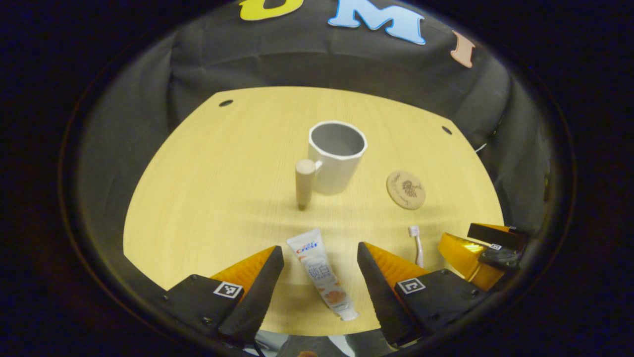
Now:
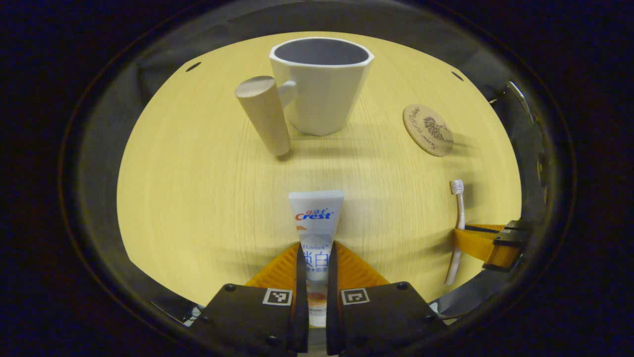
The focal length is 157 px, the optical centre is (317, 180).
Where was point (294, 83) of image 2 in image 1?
[321, 163]
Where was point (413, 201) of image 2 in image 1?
[388, 240]
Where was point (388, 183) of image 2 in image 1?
[370, 228]
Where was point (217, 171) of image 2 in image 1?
[252, 208]
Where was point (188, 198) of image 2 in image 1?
[222, 222]
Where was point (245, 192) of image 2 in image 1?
[273, 226]
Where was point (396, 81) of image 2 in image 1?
[387, 151]
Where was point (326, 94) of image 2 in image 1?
[337, 172]
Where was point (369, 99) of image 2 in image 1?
[363, 168]
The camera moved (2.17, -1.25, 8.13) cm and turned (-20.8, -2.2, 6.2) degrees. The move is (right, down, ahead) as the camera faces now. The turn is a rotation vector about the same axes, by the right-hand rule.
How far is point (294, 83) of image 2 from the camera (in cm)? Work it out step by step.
Same point in image 1: (321, 163)
Lens distortion: too large to triangulate
Depth: about 8.8 cm
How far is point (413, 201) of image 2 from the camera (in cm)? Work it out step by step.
Same point in image 1: (388, 240)
Lens distortion: too large to triangulate
Depth: about 14.8 cm
